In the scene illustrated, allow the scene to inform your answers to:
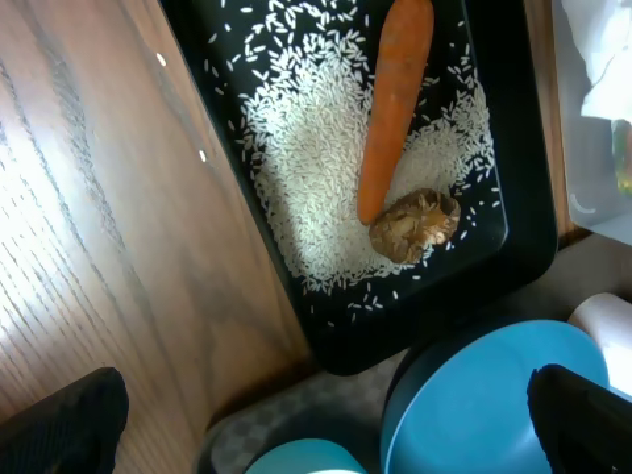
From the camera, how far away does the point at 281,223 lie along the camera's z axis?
0.27 metres

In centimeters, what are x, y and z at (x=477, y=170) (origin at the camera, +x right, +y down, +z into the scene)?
(11.5, -4.7, 30.1)

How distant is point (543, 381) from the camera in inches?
3.56

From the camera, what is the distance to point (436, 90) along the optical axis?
274 mm

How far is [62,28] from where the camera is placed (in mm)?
214

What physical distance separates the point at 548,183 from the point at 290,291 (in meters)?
0.19

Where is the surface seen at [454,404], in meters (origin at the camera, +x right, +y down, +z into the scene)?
(0.120, 0.144, 0.362)

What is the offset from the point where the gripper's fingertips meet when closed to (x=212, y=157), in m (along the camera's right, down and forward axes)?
(-0.062, -0.081, 0.157)

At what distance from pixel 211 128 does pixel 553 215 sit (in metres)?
0.23

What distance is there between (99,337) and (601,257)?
0.40 meters

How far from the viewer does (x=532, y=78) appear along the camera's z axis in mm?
256

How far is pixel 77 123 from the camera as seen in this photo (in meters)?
0.23

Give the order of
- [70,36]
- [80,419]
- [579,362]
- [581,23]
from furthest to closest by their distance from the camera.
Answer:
[579,362] > [581,23] > [70,36] > [80,419]

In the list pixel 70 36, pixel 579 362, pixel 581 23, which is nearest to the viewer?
pixel 70 36

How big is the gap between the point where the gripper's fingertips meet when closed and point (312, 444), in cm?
24.9

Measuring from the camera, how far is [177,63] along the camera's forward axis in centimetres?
23.2

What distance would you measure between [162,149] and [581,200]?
0.31 m

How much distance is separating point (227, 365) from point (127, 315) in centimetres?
7.4

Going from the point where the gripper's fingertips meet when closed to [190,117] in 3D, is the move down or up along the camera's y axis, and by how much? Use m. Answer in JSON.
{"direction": "up", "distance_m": 0.101}

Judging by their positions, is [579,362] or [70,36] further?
[579,362]

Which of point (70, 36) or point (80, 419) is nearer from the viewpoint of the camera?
point (80, 419)

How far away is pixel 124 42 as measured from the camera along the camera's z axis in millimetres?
223

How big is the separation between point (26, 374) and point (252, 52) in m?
0.23

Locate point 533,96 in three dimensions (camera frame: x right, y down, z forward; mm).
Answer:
(136, -87, 261)

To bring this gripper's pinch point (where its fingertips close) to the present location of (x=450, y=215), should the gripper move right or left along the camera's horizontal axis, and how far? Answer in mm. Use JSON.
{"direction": "right", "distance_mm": 87}

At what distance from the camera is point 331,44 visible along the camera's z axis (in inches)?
9.77

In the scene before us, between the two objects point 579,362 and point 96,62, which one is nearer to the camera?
point 96,62
